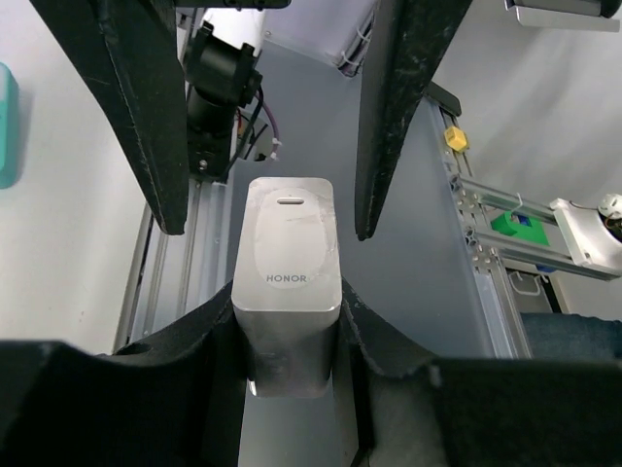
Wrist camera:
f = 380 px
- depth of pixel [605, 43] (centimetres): 83
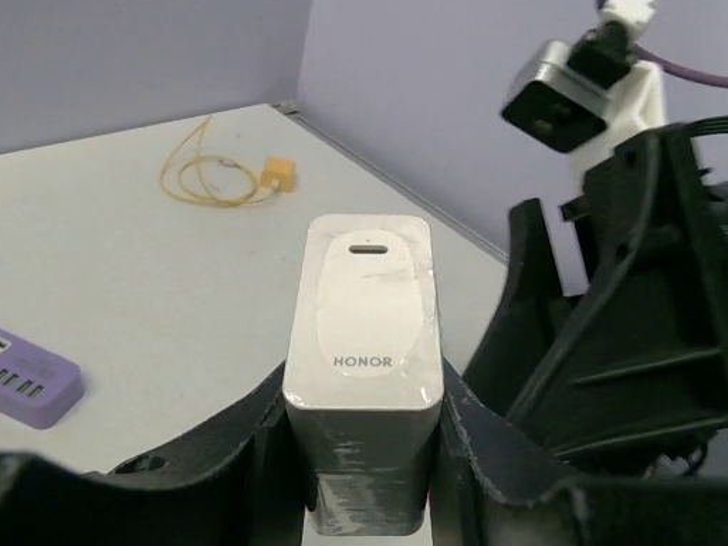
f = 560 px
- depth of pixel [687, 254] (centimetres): 18
